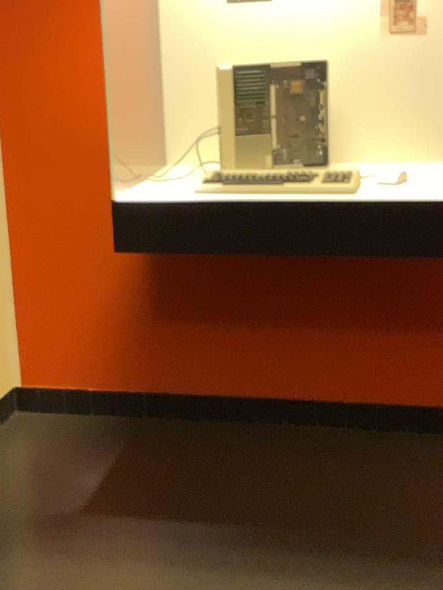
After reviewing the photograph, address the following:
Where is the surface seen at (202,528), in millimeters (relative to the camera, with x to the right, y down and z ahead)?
(-54, 630, 2701)

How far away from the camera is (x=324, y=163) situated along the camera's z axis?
252cm

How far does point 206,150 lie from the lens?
118 inches

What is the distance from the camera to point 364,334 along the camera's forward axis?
3.20 metres

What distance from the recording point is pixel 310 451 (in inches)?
122

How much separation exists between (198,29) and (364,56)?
794 mm

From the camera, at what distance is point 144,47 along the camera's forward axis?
120 inches

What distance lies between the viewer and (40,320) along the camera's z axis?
3.41 metres

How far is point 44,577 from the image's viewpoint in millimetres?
2488

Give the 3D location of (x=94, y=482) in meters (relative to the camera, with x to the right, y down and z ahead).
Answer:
(-0.39, 0.56, 2.96)

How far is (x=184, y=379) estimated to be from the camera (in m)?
3.38

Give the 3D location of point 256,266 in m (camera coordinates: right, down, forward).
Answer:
(0.11, -0.09, 3.18)

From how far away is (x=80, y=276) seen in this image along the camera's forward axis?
3.34 meters
